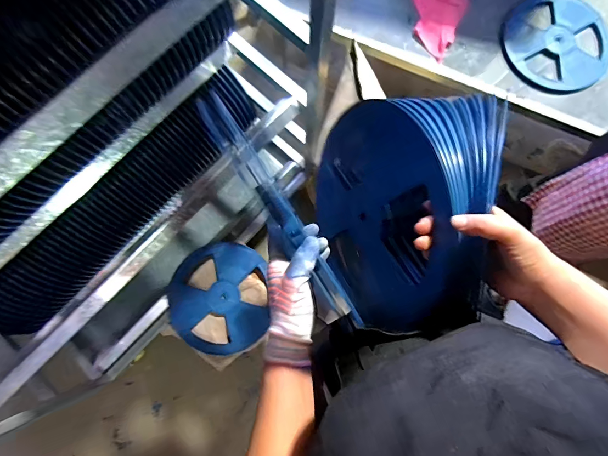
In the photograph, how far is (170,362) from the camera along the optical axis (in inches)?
48.39

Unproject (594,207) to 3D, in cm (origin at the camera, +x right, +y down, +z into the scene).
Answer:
(57.5, -4.1, 66.3)

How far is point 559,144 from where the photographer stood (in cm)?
128.6

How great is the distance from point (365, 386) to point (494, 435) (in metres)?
0.100

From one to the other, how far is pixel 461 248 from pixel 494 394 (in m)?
0.166

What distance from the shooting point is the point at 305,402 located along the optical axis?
0.373m

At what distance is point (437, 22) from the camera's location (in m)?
0.953

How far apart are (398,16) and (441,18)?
0.125 m

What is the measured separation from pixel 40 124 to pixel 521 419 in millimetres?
486

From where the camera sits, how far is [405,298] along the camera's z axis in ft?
1.494

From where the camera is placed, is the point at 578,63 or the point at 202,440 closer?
the point at 578,63

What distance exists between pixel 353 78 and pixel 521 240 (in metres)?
0.646

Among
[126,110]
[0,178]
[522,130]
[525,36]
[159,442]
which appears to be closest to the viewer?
[0,178]

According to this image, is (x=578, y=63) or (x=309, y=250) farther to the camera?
(x=578, y=63)

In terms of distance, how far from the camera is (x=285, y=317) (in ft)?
1.231

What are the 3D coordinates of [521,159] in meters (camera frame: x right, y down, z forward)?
(0.899, -0.285, 1.384)

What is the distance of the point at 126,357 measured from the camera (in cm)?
110.1

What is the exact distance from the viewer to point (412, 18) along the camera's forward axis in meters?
0.999

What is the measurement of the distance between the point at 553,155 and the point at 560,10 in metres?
0.538

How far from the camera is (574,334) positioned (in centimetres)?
32.0

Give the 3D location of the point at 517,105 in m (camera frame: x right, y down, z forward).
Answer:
(0.619, -0.355, 0.968)

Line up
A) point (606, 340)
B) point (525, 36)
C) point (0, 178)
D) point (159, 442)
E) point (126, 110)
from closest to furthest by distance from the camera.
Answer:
point (606, 340)
point (0, 178)
point (126, 110)
point (525, 36)
point (159, 442)

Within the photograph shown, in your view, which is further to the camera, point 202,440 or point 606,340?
point 202,440
